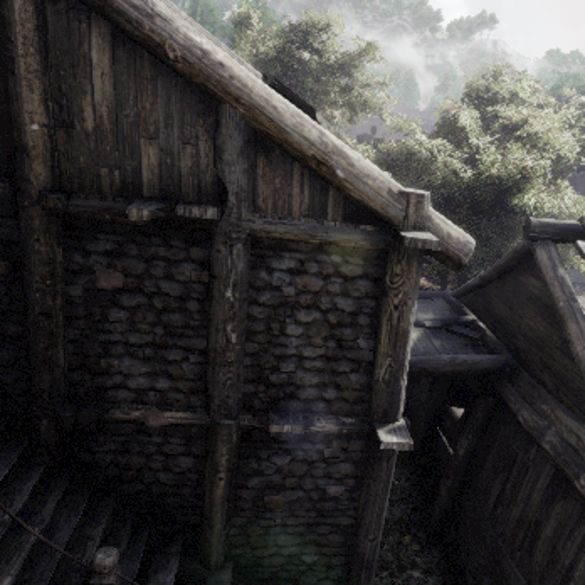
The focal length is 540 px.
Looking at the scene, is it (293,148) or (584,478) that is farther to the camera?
(584,478)

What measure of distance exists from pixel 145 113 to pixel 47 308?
2.82 m

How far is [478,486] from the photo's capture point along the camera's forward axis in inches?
423

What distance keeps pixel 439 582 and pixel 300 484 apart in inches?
199

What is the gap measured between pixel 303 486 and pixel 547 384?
4777mm

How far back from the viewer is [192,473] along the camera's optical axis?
818 cm

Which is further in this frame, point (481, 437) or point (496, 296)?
point (496, 296)

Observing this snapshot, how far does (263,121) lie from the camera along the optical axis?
6800 millimetres

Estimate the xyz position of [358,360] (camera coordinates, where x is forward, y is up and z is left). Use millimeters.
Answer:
(7867, -1024, -1004)

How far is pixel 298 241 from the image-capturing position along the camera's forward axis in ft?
23.9

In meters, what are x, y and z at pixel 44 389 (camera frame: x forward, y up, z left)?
(7.62, -1.36, 3.38)

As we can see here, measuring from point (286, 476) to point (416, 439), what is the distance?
6468mm

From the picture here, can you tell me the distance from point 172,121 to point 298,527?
6.39 metres

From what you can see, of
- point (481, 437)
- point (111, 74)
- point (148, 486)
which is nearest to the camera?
point (111, 74)

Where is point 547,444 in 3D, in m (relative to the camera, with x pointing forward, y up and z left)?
(8.57, -2.56, -4.29)

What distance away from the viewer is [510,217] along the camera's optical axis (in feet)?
55.1

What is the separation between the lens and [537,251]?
9786 millimetres

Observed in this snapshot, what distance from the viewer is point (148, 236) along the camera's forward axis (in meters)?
7.26

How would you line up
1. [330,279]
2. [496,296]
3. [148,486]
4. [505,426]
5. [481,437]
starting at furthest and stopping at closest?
[496,296], [481,437], [505,426], [148,486], [330,279]

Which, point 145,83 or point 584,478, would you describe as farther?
point 584,478

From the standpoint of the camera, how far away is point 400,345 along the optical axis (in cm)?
762

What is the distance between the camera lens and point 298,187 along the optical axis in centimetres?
719

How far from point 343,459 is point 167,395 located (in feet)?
9.41
